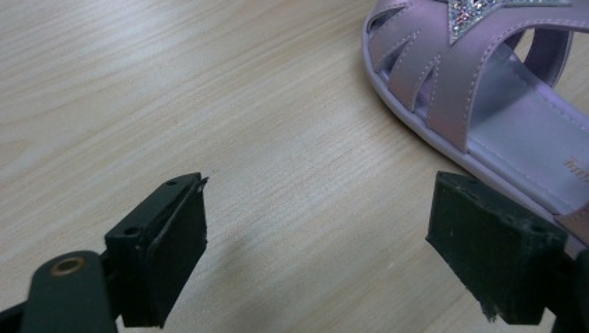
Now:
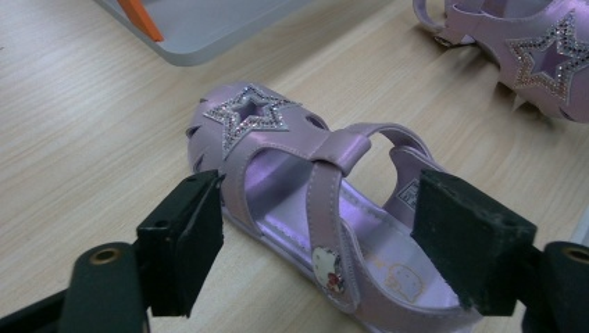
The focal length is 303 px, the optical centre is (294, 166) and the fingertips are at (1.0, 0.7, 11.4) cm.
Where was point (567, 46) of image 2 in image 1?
out of view
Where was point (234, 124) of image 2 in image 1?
[467, 1]
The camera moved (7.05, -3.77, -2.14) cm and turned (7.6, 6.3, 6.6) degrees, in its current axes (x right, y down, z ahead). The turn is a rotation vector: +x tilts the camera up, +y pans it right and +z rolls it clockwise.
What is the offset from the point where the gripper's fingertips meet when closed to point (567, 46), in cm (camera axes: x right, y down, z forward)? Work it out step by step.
Same point in image 1: out of view, so can't triangulate
Depth by eye ≈ 16.7 cm
Right of the camera ≈ 15.2 cm
Down from the camera ≈ -6.7 cm
Offset = (right, down, depth) − fingertips = (15.2, -6.7, 16.7) − (1.0, 0.7, 11.4) = (14.2, -7.4, 5.3) cm
Between the fingers? no
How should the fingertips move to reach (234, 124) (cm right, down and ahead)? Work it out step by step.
Same point in image 1: (467, 1)
Lens distortion: small
With the camera's turn undone = (467, 1) rotated by (-7.6, -6.3, -6.6) degrees = (401, 42)
Shift in x = 401 − 234 = 167 px
Pixels from centre = 401 − 294 = 107 px
Depth = (focal length × move right − pixels from centre × move ahead) / shift = (303 × 7.05 − 107 × (-2.14)) / 167 = (2136.15 − (-228.98)) / 167 = 2365.13 / 167 = 14.2 cm
Right of the camera = (x − centre x) × depth / focal length = (234 − 294) × 14.2 / 303 = -2.8 cm
Down from the camera = (y − centre y) × depth / focal length = (124 − 166) × 14.2 / 303 = -2.0 cm
Offset = (right, down, depth) − fingertips = (-2.8, -2.0, 14.2) − (1.0, 0.7, 11.4) = (-3.8, -2.7, 2.8) cm
Between the fingers? no
